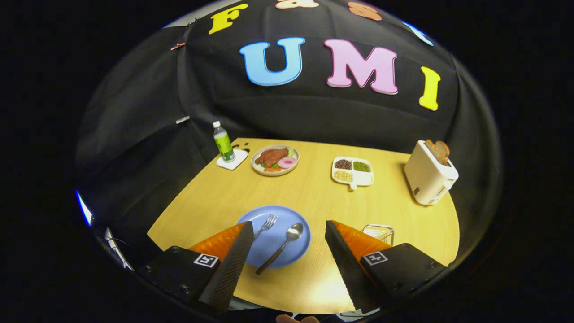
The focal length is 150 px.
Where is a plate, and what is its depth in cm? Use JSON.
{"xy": [258, 167], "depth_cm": 59.1}
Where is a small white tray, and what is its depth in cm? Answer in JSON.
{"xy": [363, 177], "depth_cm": 48.6}
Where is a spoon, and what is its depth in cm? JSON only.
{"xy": [293, 233], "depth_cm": 33.8}
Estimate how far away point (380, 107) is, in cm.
56.1
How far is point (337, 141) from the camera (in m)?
0.752
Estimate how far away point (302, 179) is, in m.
0.533
